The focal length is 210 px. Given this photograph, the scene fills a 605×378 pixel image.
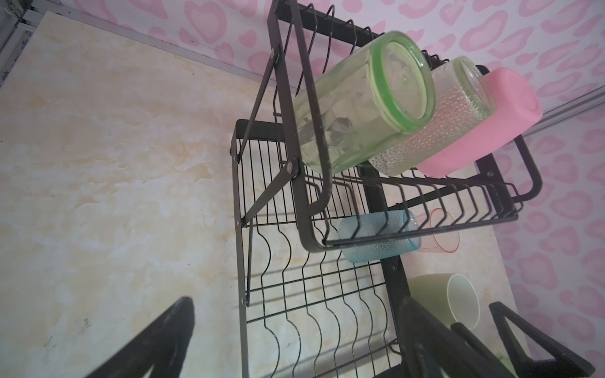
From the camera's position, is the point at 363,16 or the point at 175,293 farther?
the point at 363,16

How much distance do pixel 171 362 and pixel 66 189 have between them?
0.336 m

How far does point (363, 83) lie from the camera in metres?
0.129

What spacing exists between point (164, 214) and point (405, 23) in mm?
527

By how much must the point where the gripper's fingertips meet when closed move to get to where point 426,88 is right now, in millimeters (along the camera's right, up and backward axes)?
(92, 116, -52)

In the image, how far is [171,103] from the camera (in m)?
0.376

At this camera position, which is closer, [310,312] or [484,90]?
[484,90]

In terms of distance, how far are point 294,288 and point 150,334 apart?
31.3cm

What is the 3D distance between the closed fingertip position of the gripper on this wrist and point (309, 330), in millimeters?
304

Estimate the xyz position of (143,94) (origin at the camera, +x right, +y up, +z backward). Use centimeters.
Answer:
(-25.8, 15.2, -36.2)

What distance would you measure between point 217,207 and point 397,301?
1.168 feet

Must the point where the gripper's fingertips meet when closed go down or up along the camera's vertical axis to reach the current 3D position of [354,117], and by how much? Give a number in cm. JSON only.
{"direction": "up", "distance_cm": 9.5}

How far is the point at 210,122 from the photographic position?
0.393 metres

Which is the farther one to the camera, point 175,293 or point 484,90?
point 175,293

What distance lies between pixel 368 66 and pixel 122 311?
0.369 meters

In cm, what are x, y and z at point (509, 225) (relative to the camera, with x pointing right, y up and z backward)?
(67.9, -10.8, -66.4)

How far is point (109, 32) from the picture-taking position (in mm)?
372

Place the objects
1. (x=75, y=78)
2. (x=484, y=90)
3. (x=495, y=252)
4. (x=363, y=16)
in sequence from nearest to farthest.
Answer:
(x=484, y=90) → (x=75, y=78) → (x=363, y=16) → (x=495, y=252)

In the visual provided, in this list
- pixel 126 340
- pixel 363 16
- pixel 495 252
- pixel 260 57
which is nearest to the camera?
pixel 126 340

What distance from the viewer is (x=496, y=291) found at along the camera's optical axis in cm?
56.7

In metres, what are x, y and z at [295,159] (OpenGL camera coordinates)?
(0.001, 0.018, -0.140)

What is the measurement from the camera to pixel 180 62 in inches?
16.03

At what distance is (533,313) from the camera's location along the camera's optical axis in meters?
0.594

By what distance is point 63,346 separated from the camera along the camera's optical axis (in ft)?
0.791

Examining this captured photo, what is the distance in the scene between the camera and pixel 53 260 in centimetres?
25.9

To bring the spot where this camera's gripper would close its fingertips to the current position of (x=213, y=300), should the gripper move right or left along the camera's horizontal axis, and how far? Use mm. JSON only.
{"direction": "left", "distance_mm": 117}

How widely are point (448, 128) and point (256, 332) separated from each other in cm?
34.2
